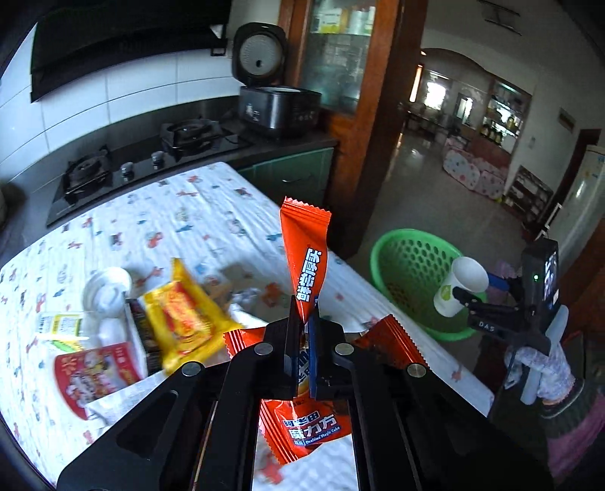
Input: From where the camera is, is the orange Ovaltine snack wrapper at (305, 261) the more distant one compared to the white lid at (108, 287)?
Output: no
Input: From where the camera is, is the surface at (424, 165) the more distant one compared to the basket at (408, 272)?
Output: yes
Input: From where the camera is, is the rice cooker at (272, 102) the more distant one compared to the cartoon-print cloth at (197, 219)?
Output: yes
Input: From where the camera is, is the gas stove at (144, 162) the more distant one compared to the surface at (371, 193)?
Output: no
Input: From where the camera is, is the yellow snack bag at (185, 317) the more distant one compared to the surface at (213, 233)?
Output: no
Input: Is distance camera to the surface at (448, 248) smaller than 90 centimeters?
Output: yes
